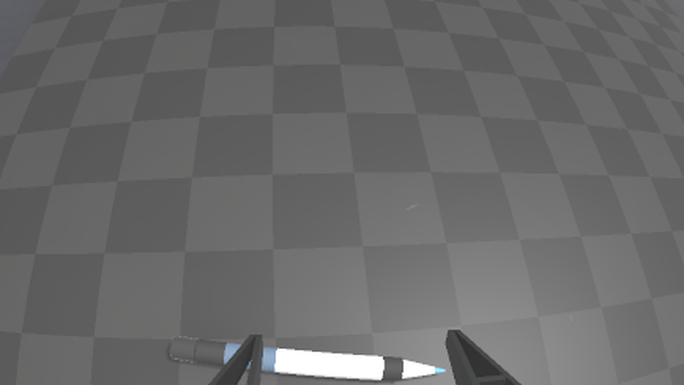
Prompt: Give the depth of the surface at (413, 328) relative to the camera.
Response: Estimated at 7.9 inches.

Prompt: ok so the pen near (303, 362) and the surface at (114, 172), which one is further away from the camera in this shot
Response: The surface at (114, 172) sits farther back.

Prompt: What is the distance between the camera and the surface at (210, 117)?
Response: The depth is 10.2 inches.

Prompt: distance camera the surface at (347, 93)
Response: About 11.0 inches from the camera.

